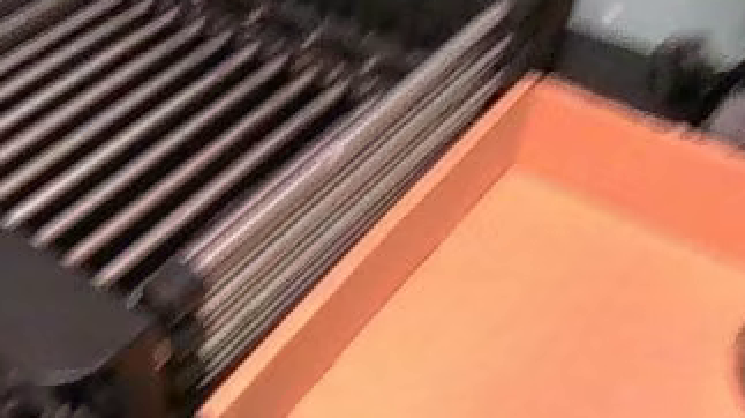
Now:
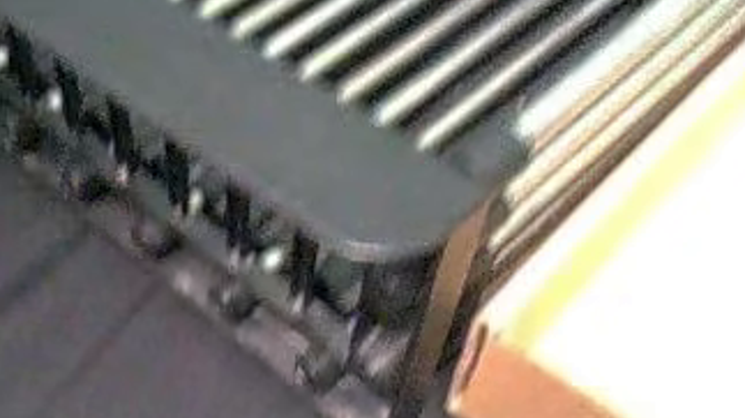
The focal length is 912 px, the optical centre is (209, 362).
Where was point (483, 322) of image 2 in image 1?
[200, 417]
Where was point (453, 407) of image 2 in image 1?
out of view
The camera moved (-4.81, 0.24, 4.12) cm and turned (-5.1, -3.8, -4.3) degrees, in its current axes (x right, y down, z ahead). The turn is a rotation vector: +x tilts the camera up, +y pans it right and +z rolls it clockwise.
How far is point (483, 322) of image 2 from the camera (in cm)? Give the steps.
Same point in image 1: (200, 417)
Lens distortion: small
Corrected for the turn = (200, 417) rotated by (5.1, 3.8, 4.3) degrees = (259, 337)
Parallax in x = 259 - 483 = -224 px
Pixels from centre = 259 - 209 = 50 px
Depth = (focal length * move right - pixels from centre * move ahead) / parallax = (912 * (-4.81) - 50 * 4.12) / (-224) = (-4386.72 - 206) / (-224) = -4592.72 / (-224) = 20.5 cm
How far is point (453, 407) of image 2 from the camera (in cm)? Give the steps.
Same point in image 1: out of view, so can't triangulate
Depth by eye ~ 23.5 cm
